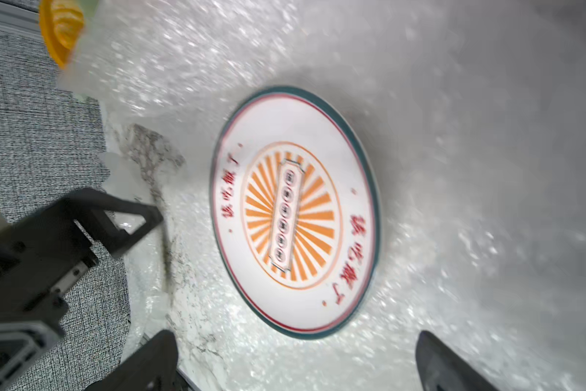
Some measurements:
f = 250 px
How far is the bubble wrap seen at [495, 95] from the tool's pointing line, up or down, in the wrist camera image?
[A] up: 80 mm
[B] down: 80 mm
A
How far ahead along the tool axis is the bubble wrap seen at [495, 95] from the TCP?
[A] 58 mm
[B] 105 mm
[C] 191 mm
A
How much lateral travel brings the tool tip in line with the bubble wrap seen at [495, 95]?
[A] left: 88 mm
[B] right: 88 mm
B
